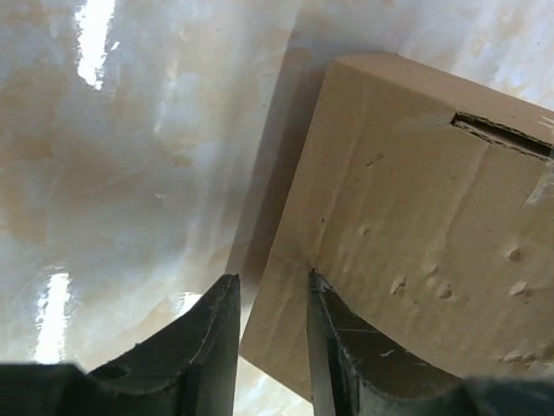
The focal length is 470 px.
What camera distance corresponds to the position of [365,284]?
14.2 centimetres

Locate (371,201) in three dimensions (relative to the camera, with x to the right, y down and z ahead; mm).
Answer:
(27, -2, 134)

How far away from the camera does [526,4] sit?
0.22 metres

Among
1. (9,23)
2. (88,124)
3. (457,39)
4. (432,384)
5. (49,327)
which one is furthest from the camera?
(457,39)

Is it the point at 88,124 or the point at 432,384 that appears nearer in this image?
the point at 432,384

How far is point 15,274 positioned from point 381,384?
98 millimetres

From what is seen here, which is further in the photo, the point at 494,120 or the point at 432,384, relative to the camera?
the point at 494,120

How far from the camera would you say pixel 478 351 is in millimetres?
132

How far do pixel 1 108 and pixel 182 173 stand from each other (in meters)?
0.05

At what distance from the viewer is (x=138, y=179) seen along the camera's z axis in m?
0.13

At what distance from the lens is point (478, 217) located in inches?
4.87

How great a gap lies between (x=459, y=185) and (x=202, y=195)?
75 millimetres

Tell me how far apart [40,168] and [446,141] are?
0.10 m

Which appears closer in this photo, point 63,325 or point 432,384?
point 432,384

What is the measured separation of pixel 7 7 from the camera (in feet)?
0.29

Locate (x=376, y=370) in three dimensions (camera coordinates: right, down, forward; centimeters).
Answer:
(1.6, 2.6, 7.4)

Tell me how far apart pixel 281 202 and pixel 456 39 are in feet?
0.33

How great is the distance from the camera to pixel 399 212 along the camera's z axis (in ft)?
0.43

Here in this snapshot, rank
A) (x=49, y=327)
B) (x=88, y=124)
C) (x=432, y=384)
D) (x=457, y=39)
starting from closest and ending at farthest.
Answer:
(x=432, y=384) → (x=88, y=124) → (x=49, y=327) → (x=457, y=39)

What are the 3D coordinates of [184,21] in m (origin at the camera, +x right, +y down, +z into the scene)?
(-0.022, -0.045, 0.114)

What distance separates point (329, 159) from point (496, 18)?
0.13 m

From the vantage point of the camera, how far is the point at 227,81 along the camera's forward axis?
131 mm

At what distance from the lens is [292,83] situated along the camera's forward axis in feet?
0.48
